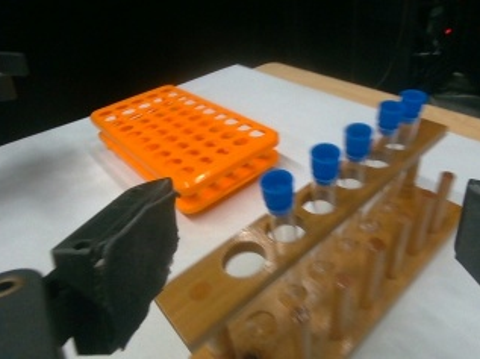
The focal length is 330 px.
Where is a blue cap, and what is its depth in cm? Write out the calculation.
Location: (324, 152)
Opposite edges: (325, 143), (325, 184)
Span in pixels = 184 - 143 = 41 px
Actual span ≈ 2.2 cm
Depth = focal length * actual span / span in pixels = 330 * 2.2 / 41 = 17.7 cm
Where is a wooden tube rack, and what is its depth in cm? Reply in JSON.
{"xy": [262, 317], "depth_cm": 21.9}
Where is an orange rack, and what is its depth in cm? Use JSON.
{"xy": [183, 140], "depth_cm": 35.3}
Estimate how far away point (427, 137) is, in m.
0.250
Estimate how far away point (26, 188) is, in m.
0.386
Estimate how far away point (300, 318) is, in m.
0.157
